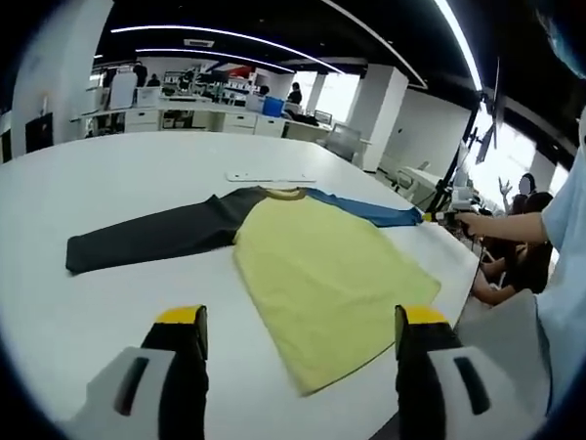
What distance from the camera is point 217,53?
4666 mm

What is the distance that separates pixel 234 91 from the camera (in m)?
5.13

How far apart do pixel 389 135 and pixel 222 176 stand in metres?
4.83

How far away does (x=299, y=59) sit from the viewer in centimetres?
530.3

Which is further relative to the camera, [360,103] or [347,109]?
[347,109]

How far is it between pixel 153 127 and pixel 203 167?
184.0 cm

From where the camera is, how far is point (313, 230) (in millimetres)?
414

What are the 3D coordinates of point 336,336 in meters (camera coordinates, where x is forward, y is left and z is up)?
(0.224, -0.053, -0.146)

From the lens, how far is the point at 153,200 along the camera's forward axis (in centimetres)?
35.1

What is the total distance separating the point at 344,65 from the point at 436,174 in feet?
13.16

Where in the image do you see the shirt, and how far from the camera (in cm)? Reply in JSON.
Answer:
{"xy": [324, 270], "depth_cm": 32.3}

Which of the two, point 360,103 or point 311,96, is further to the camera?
point 311,96

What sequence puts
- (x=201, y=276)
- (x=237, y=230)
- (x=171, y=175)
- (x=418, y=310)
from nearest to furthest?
(x=418, y=310)
(x=201, y=276)
(x=237, y=230)
(x=171, y=175)

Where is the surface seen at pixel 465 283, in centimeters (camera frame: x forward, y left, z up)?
(38.8, -46.0, -16.9)

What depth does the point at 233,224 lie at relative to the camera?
1.179 feet

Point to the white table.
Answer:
(84, 187)

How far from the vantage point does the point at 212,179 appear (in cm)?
49.6

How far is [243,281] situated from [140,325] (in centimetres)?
15.3

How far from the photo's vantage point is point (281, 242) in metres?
0.35
